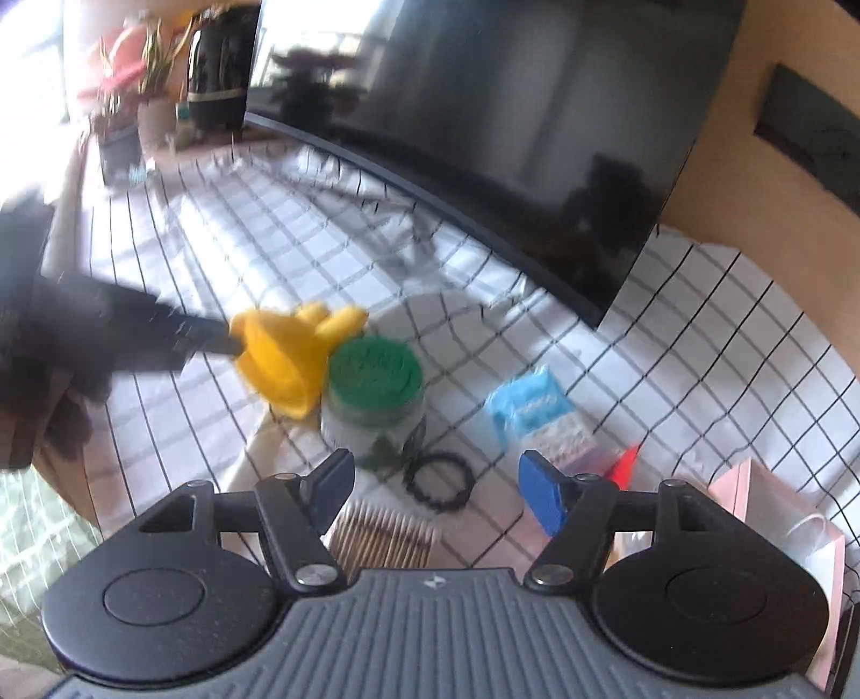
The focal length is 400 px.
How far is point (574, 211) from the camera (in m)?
0.30
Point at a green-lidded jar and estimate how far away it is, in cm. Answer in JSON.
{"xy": [371, 416], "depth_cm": 25.2}
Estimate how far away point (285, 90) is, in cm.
48.9
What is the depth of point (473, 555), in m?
0.27
